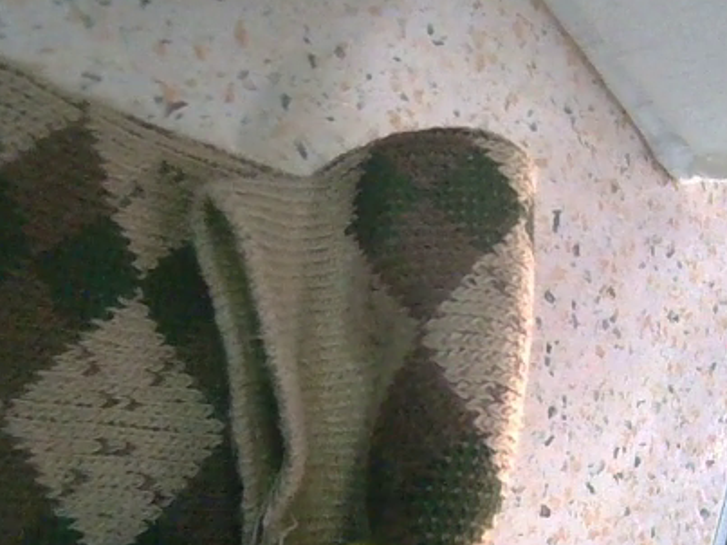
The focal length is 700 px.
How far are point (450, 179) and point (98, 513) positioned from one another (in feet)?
0.206

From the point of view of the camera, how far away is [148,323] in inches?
3.80

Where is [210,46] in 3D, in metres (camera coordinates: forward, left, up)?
(0.115, 0.024, 0.035)

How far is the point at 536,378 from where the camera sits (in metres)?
0.149

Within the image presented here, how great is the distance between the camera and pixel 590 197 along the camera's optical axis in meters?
0.168

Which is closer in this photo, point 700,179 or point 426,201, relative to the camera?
point 426,201

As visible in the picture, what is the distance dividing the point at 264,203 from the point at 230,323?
0.018 meters

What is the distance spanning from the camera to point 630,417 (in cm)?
16.7

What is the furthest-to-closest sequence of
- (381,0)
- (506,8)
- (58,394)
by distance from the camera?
(506,8) → (381,0) → (58,394)

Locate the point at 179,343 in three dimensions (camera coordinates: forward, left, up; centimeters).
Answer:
(9.8, 2.5, -1.0)

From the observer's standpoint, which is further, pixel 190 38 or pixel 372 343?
pixel 190 38

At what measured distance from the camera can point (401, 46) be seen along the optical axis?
0.454 feet

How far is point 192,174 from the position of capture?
10.5cm

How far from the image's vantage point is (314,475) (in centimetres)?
9.1

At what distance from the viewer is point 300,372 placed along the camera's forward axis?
9.6 cm

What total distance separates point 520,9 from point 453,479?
0.118 m

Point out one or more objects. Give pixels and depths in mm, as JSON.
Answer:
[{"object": "speckled table", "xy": [623, 316], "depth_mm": 170}, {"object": "argyle sock", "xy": [11, 370], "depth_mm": 87}]
